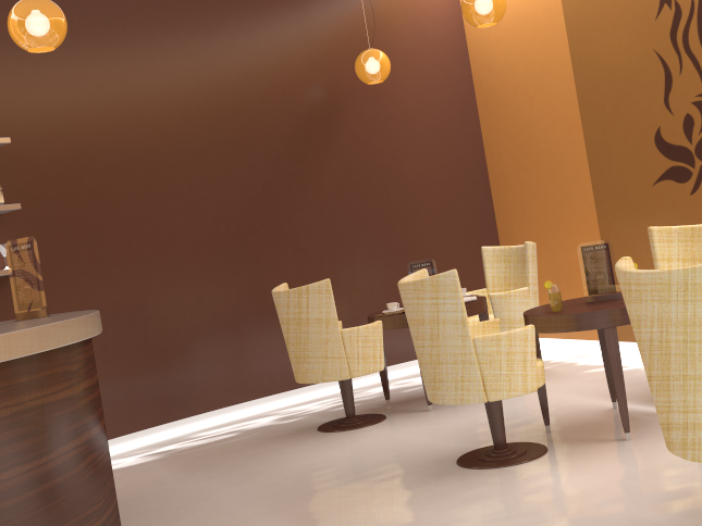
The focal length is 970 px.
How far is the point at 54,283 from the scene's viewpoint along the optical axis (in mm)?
6937

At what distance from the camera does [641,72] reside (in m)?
6.86

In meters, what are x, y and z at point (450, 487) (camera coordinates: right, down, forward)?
(0.47, 1.07, 4.62)

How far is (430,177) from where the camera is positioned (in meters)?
8.75

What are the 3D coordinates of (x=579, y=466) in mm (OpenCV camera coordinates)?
(1084, 967, 4568)

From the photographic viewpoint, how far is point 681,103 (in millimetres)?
6547

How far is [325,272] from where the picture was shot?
27.1 ft

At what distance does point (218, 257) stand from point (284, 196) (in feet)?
2.60

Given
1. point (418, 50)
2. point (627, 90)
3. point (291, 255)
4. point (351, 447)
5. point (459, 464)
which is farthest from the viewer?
point (418, 50)

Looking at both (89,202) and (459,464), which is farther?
(89,202)

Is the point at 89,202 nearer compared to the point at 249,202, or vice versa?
the point at 89,202

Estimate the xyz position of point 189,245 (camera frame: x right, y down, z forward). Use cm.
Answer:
(-125, -14, 764)

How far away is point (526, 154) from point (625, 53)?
62.5 inches

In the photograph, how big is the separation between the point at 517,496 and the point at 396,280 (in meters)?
4.38

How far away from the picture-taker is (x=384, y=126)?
8580 millimetres

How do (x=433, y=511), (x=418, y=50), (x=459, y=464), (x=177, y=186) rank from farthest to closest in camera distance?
(x=418, y=50) > (x=177, y=186) > (x=459, y=464) > (x=433, y=511)

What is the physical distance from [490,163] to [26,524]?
20.1 feet

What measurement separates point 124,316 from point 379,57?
2.86 metres

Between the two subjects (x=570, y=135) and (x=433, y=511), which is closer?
(x=433, y=511)

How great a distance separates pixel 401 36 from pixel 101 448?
17.9 ft

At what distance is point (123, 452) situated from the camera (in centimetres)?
708

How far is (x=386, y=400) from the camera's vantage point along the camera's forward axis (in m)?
7.13

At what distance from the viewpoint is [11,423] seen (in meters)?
3.65
